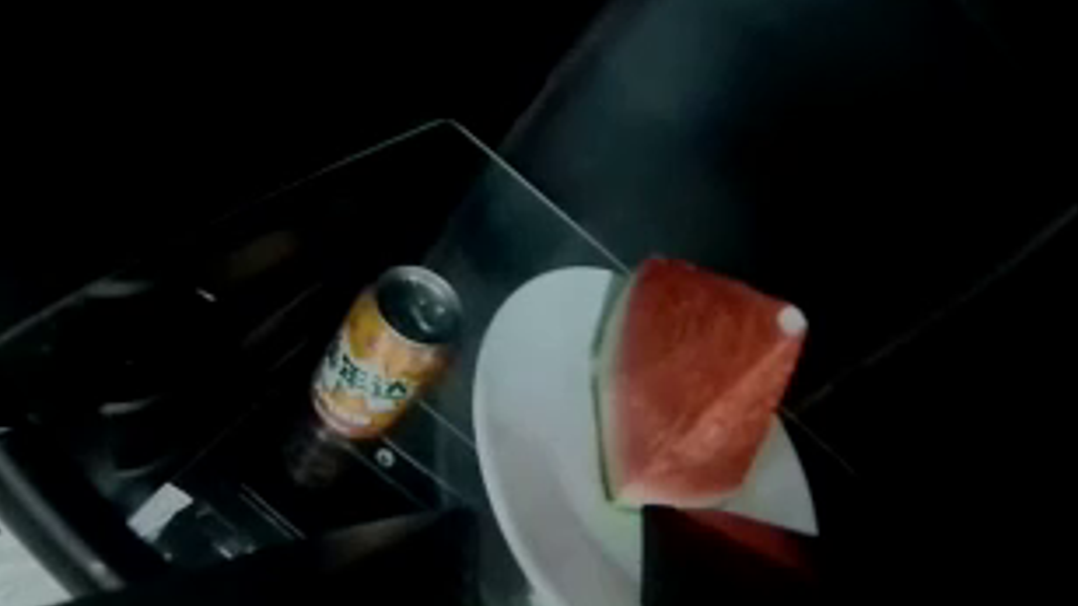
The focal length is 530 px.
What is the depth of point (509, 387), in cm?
14.9
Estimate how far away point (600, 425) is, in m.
0.16
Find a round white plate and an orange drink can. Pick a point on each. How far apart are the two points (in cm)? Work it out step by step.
Round white plate: pixel (547, 457), depth ≈ 14.5 cm
Orange drink can: pixel (383, 355), depth ≈ 27.7 cm
Difference across the image ≈ 9.8 cm
Depth difference = 27.7 - 14.5 = 13.2 cm
Total distance = √(difference across the image² + depth difference²) = √(9.8² + 13.2²) = 16.4 cm
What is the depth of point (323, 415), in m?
0.31
